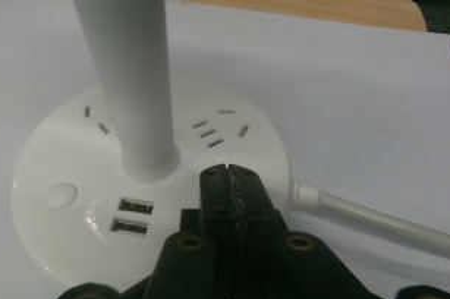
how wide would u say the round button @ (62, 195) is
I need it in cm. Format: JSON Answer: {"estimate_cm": 1.2}
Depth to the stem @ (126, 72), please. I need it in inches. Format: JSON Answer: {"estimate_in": 3.5}
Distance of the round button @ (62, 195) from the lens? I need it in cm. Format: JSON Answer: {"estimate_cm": 12.5}
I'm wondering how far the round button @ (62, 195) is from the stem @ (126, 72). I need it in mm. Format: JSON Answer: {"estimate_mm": 62}
